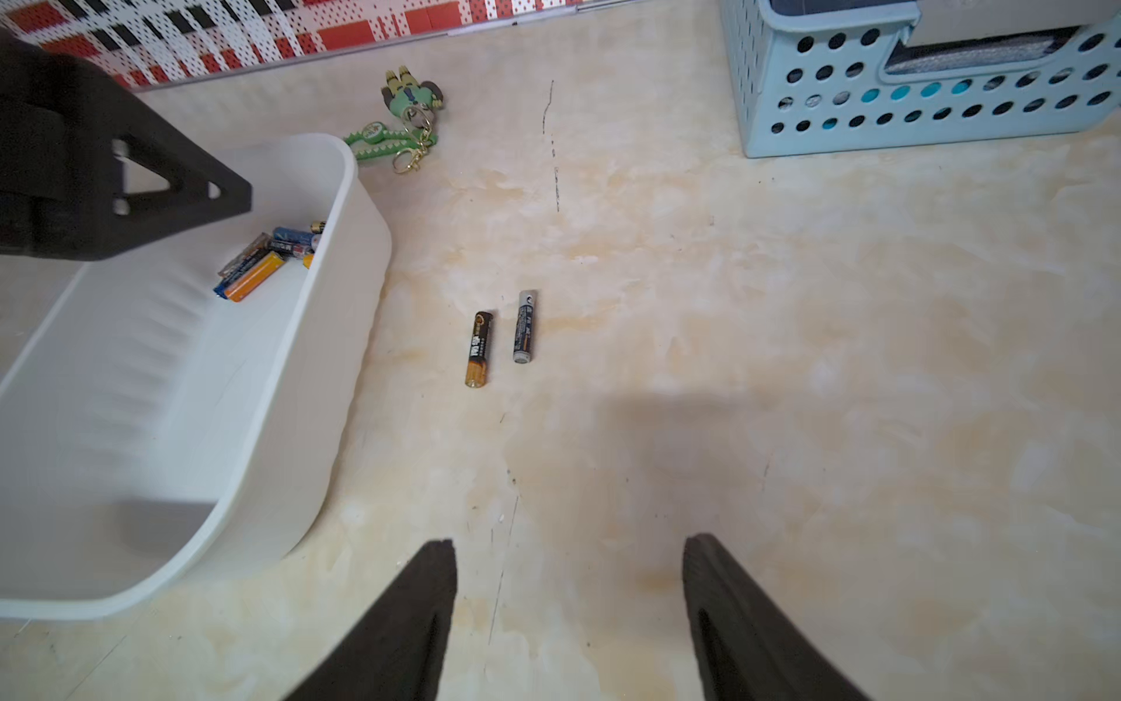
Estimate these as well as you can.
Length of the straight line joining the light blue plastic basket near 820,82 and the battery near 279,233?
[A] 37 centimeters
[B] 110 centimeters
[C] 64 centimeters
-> [A]
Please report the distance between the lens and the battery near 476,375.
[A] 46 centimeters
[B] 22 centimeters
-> [B]
